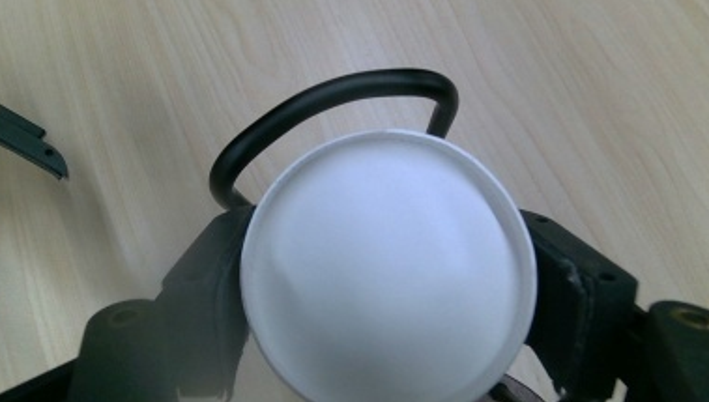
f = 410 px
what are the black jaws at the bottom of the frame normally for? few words gripping and holding objects
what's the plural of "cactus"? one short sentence The plural is "cacti" or "cactuses".
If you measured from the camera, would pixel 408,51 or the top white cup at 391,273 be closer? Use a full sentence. Looking at pixel 408,51 and the top white cup at 391,273, the camera sits closer to the top white cup at 391,273.
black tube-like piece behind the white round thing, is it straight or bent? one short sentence It's bent into a curve.
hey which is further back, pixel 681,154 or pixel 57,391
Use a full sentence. Comparing pixel 681,154 with pixel 57,391, the object at greater depth is pixel 681,154.
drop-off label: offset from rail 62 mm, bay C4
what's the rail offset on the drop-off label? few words 62 mm
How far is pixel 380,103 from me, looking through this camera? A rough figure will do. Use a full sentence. Along the camera's viewing axis, pixel 380,103 is 0.23 metres out.
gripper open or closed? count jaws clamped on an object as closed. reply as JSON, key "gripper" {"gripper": "closed"}
